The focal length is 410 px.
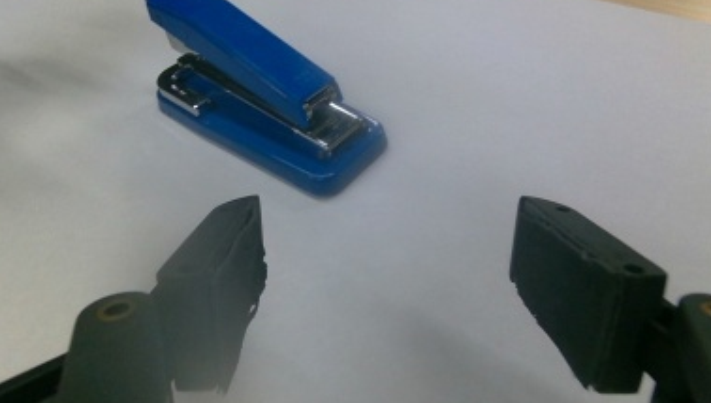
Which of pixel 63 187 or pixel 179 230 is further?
pixel 63 187

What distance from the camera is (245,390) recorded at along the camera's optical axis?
5.10 inches

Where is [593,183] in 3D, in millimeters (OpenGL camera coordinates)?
(102, 8, -175)

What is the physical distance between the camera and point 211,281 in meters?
0.067

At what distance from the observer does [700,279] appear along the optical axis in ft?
0.470

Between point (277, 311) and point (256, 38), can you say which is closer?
point (277, 311)

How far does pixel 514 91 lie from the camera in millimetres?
221

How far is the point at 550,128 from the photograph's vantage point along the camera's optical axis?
7.85 inches

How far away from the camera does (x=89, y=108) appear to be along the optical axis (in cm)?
23.9

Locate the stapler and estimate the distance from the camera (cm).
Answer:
(264, 85), 17.5 cm

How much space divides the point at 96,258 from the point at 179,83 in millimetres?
102

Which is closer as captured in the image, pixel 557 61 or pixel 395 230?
pixel 395 230

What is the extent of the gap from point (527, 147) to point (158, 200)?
17.3 centimetres

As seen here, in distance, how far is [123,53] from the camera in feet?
0.915

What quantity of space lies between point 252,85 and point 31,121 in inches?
6.02

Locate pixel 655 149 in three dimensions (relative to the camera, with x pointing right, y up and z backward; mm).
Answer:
(137, 24, -186)

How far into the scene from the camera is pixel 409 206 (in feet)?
0.570
